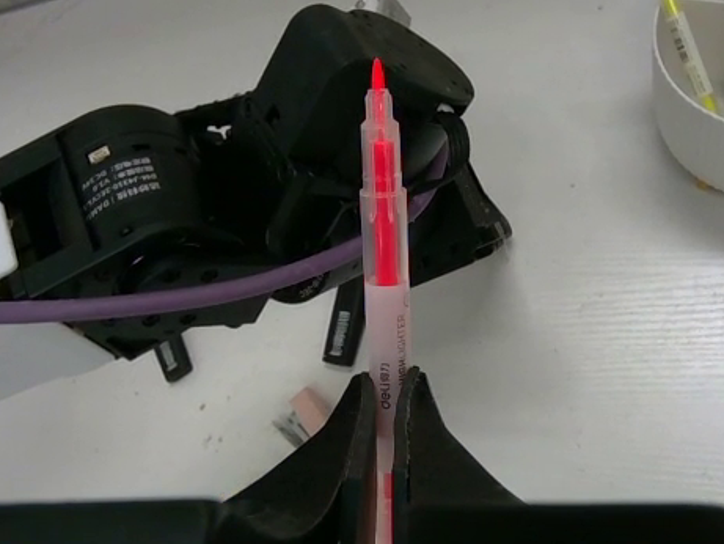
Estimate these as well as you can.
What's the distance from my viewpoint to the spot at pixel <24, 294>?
In this image, the depth of the spot at pixel <24, 294> is roughly 20.7 centimetres.
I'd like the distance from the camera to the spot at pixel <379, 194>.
Measured from the camera, the spot at pixel <379, 194> is 12.8 centimetres away.
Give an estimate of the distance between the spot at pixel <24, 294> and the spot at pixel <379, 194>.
Going straight from the spot at pixel <24, 294> to the spot at pixel <379, 194> covers 13.9 centimetres.
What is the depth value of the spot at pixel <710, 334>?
The distance from the camera to the spot at pixel <710, 334> is 35.4 centimetres.
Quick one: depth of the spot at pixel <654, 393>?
Relative to the camera, the spot at pixel <654, 393> sits at a depth of 35.5 centimetres.
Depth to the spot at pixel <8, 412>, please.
The camera sees the spot at pixel <8, 412> at a depth of 57.7 centimetres.
